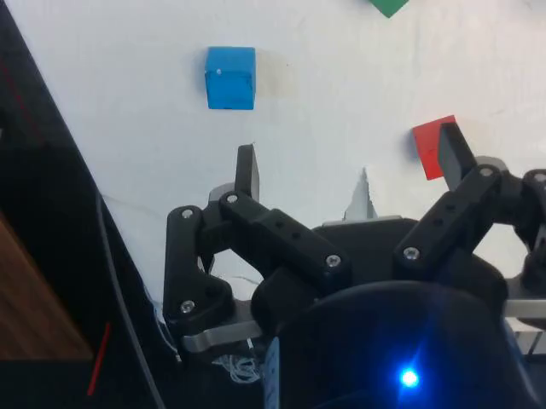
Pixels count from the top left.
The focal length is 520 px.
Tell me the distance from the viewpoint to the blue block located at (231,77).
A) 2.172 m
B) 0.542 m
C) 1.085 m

B)

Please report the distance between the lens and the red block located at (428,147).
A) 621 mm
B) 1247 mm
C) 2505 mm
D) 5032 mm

A)

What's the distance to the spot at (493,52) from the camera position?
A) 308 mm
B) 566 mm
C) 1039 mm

B)

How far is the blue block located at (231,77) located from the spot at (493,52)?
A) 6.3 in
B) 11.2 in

B)

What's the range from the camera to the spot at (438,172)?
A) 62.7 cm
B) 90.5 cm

A)

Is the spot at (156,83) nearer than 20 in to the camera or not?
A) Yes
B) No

B)

